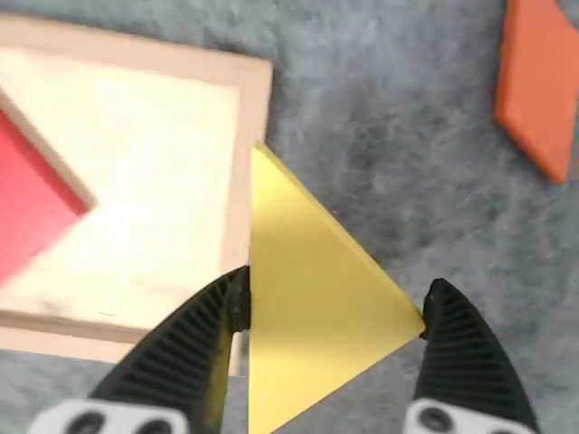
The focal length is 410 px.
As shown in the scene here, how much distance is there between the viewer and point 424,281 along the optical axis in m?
0.167

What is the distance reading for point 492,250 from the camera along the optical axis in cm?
16.4

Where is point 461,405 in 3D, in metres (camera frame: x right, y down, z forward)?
(0.031, 0.036, 0.077)

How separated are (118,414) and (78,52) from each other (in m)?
0.117

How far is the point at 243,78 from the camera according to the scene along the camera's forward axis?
13.9 cm

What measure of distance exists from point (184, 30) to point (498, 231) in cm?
14.0

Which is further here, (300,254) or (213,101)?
(213,101)

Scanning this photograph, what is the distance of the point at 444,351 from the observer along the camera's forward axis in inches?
3.62

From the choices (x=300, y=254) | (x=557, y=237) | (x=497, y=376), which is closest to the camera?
(x=497, y=376)

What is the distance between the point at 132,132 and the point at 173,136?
0.046ft

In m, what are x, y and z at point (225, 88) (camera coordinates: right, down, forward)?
(-0.025, -0.045, 0.142)

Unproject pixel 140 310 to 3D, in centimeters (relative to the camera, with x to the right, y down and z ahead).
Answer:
(-6.4, 3.8, 16.6)

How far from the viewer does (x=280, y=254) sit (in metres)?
0.111

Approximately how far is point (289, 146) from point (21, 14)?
105 millimetres

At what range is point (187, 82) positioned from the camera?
141mm

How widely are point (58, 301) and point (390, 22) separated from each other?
0.165 m

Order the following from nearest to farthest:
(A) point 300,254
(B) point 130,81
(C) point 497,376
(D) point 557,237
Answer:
(C) point 497,376 < (A) point 300,254 < (B) point 130,81 < (D) point 557,237

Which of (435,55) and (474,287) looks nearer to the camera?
(435,55)

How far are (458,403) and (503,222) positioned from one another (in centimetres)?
10.3

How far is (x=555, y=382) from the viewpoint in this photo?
17.9cm

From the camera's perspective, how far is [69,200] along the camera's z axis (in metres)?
0.149

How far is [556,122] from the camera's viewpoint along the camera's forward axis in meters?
0.143
